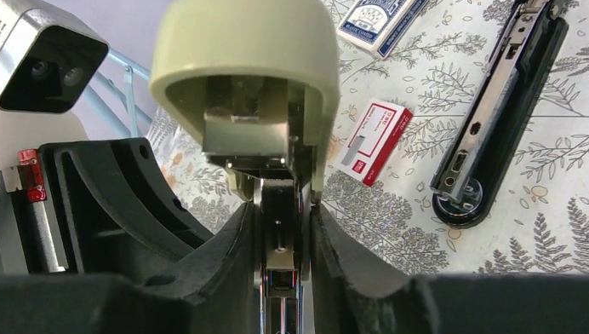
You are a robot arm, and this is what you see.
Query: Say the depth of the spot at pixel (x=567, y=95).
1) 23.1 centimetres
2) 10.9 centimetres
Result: 1
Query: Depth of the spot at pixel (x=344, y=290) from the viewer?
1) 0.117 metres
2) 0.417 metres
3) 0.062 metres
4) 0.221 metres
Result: 3
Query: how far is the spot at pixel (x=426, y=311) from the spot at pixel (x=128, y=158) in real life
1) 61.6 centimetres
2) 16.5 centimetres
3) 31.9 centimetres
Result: 2
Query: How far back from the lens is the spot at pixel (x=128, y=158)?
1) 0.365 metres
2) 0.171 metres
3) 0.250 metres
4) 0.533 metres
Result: 2
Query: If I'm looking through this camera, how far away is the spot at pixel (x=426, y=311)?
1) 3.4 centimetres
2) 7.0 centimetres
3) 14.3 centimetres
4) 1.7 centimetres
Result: 1
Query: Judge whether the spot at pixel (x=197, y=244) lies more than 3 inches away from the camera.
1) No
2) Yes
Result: 2
